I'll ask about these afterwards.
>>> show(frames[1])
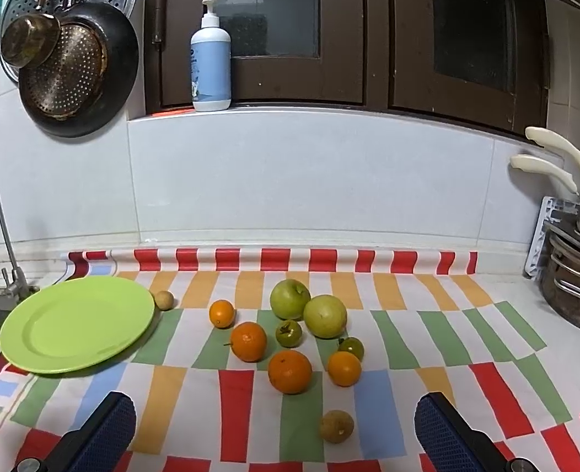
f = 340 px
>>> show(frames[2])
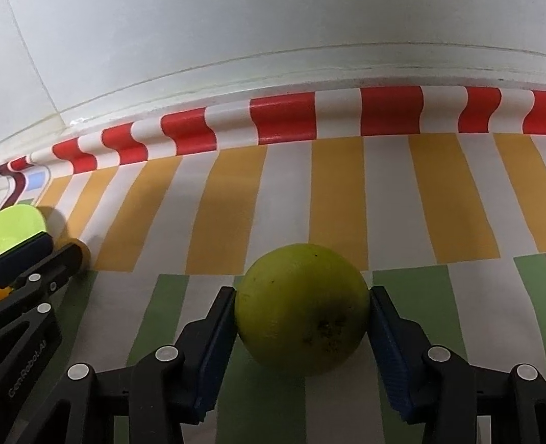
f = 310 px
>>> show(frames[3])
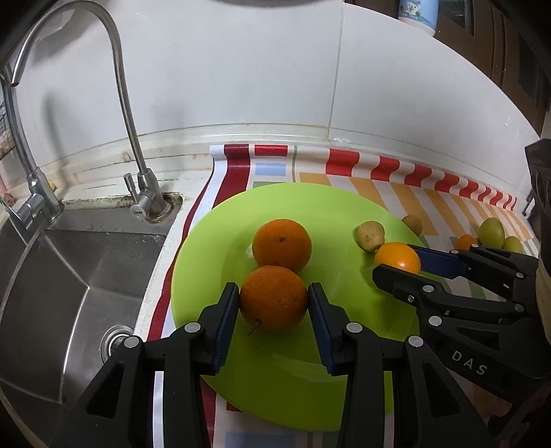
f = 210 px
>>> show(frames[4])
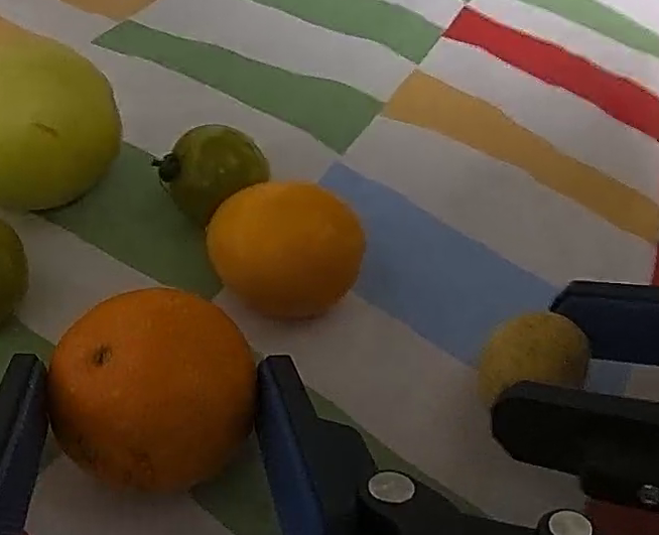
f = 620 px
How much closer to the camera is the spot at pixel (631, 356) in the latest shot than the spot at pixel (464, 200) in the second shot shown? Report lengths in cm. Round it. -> 2 cm
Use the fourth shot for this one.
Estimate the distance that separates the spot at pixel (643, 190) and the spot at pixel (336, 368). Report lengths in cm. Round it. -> 15 cm
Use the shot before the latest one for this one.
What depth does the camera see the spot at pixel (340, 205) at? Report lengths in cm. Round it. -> 21 cm
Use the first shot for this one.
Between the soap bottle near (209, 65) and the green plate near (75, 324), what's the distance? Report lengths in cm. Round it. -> 41 cm
